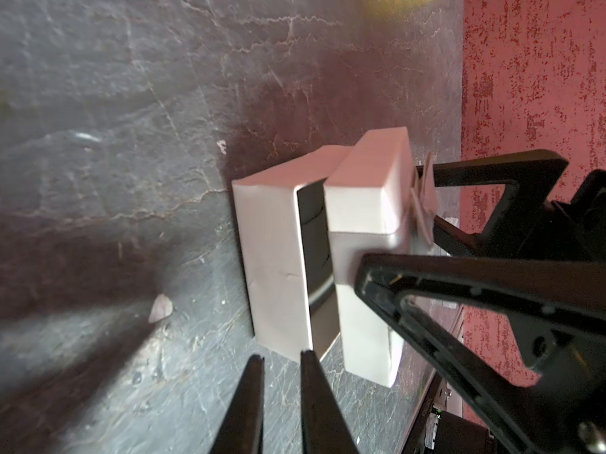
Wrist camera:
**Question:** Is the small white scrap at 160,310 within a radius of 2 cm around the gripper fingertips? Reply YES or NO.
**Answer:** NO

